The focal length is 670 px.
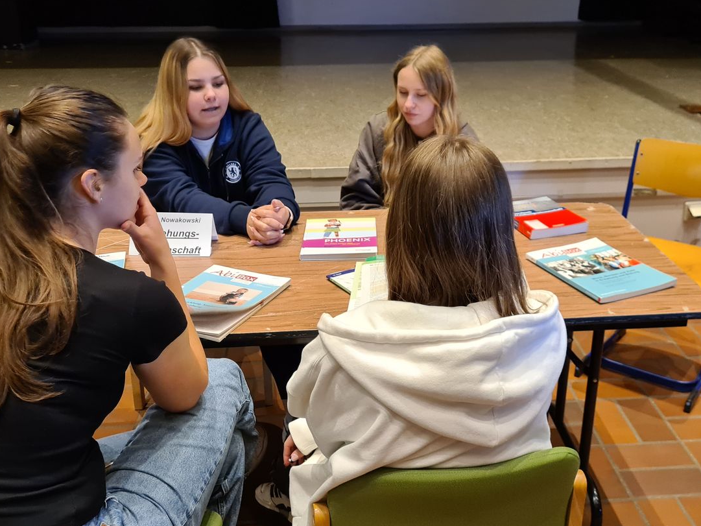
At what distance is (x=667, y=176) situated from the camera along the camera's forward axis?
8.56ft

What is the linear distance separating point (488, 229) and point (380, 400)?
32 cm

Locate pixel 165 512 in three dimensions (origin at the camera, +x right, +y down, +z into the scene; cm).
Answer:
(-33, 44, 124)

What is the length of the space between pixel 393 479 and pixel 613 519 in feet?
4.29

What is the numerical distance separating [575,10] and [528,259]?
6.82m

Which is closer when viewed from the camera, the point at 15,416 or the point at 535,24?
the point at 15,416

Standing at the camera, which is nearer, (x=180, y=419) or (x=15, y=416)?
(x=15, y=416)

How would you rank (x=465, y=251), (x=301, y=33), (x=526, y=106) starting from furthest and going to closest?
(x=301, y=33)
(x=526, y=106)
(x=465, y=251)

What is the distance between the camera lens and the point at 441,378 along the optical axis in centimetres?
98

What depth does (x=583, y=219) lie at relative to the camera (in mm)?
2039

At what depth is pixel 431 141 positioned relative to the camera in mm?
1111

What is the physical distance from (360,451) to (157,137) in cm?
155

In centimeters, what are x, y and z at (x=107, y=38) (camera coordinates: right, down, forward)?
(-253, -234, 709)

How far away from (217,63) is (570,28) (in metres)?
6.38

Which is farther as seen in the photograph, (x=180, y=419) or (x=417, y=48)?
(x=417, y=48)

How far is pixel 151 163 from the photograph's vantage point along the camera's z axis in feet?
7.42

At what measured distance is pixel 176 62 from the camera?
7.09 feet

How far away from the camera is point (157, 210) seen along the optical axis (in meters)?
2.34

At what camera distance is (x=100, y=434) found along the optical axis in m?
2.45

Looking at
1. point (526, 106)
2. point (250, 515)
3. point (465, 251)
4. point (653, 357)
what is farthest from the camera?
point (526, 106)

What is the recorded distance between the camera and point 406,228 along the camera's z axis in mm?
1096

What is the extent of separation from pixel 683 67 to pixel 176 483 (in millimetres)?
5500

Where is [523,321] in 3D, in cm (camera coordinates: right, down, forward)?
(27, 9, 102)
